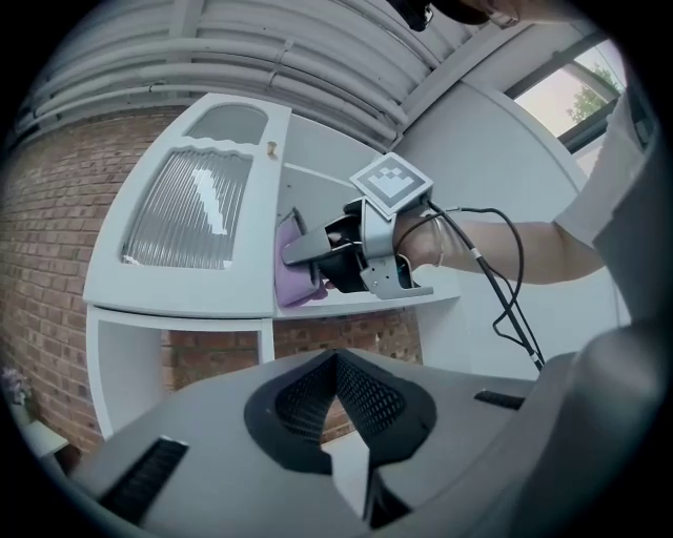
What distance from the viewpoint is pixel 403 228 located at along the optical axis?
0.522 feet

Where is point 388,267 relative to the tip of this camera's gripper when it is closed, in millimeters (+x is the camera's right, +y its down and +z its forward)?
(43, -55, 42)

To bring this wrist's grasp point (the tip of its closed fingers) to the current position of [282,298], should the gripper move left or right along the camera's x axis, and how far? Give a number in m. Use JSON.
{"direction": "left", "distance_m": 0.083}

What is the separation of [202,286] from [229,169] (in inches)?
8.95

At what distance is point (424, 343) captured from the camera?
2.228 ft

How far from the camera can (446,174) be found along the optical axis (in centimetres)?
89.9

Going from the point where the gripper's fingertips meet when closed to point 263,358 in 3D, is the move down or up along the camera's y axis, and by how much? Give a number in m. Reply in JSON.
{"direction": "down", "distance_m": 0.070}

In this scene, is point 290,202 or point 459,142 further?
point 459,142

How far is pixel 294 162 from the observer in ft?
1.894

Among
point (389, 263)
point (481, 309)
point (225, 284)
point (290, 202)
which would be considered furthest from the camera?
point (481, 309)

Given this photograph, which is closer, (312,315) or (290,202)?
(312,315)

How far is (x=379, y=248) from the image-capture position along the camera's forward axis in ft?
0.473

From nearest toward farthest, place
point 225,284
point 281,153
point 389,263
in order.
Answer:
point 389,263 → point 225,284 → point 281,153

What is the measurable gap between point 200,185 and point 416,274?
559 mm

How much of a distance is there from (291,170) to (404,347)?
2.912 ft

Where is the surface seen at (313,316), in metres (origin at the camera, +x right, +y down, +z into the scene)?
(-0.039, 0.081, 0.257)

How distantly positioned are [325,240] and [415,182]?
11.1 cm

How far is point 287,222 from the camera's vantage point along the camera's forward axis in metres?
0.207

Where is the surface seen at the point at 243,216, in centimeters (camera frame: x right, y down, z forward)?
(-14.6, -8.1, 22.0)

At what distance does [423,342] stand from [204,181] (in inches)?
37.81

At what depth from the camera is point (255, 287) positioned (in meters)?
0.198

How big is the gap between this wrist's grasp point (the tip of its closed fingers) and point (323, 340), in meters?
0.492

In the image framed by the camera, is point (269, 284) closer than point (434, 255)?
No

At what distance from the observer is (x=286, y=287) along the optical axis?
0.200 meters

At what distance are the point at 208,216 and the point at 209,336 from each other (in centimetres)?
37.7

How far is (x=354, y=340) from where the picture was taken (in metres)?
0.614

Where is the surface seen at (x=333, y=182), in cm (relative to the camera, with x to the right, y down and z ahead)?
(-0.8, -22.4, 38.0)
